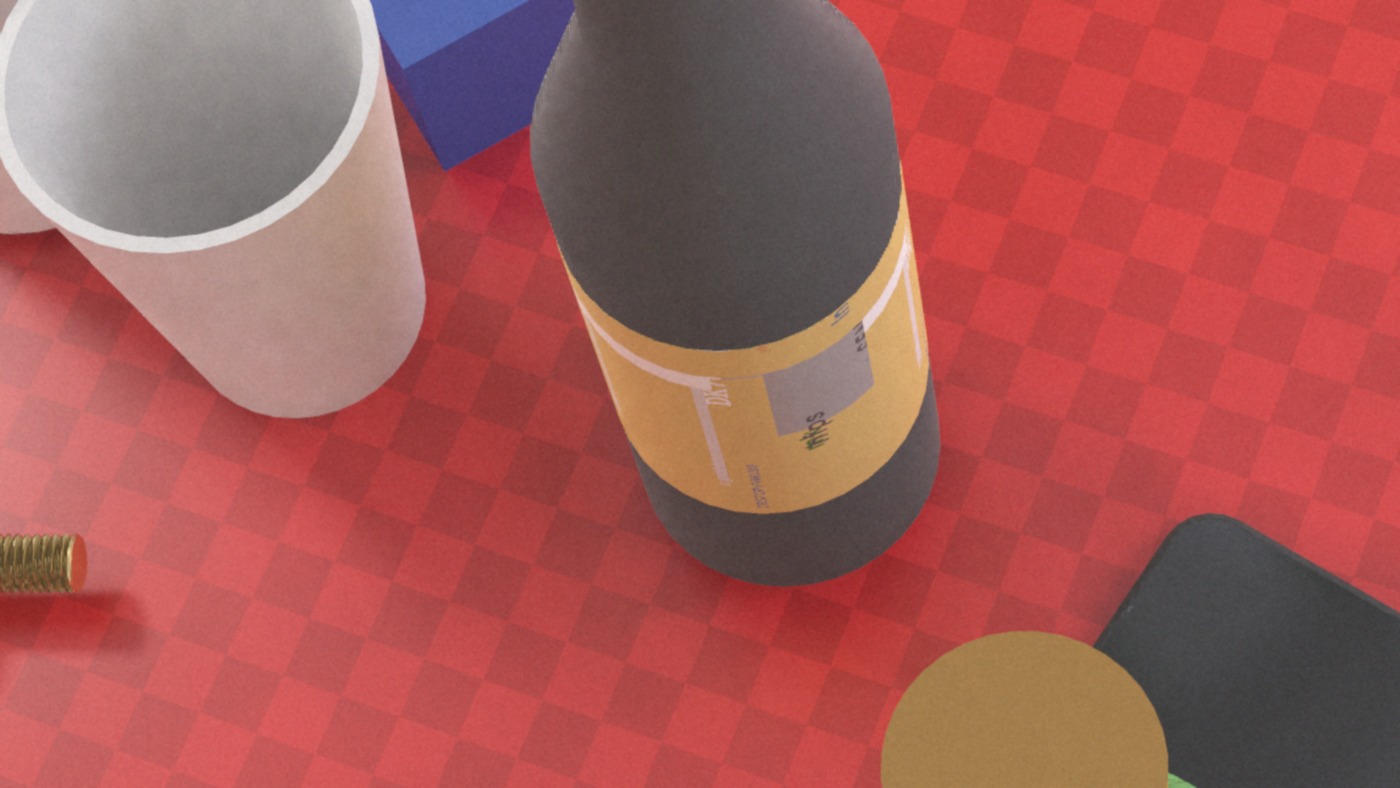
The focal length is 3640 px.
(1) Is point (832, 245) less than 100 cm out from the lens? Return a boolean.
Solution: true
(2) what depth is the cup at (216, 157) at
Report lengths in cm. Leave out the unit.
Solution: 73.5
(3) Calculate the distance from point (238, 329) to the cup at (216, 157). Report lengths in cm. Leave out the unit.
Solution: 6.2
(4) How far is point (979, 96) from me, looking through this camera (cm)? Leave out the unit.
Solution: 75.0
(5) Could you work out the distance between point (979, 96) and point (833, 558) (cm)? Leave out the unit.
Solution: 10.9
